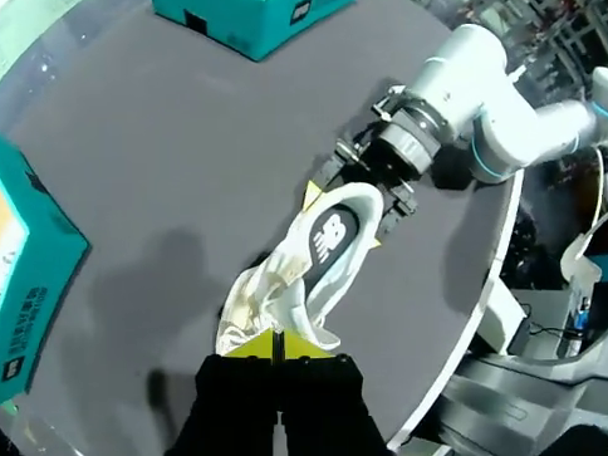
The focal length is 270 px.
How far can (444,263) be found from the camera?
429mm

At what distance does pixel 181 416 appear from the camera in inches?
11.59

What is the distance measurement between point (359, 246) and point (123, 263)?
317 millimetres

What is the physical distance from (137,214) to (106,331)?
0.597ft

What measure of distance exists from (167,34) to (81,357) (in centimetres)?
59.3

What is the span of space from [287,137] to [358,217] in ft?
0.54

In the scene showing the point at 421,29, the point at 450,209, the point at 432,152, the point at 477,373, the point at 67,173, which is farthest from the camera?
the point at 477,373

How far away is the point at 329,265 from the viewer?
33.3 cm

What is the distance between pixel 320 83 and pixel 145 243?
1.252 feet

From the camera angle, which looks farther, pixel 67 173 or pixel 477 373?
pixel 477 373

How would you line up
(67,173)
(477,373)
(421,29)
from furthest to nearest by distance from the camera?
(477,373)
(421,29)
(67,173)

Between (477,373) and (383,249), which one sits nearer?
(383,249)

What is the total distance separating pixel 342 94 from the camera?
422mm

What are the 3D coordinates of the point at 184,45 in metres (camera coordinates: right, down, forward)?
(-0.214, -0.337, 0.367)

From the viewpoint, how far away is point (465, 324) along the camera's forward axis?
1.415 ft

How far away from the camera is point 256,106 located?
38.3 centimetres

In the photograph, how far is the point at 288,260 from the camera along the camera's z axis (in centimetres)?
28.2

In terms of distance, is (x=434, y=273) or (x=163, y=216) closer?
(x=163, y=216)

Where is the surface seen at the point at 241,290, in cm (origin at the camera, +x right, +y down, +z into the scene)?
(-7.5, 7.6, 31.0)

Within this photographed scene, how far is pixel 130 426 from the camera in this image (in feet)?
0.87

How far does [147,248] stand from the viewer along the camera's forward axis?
0.32 m

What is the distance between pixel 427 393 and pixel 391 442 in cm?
12.1

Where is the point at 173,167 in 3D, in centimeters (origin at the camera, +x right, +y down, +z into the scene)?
(-18.5, -8.8, 34.3)
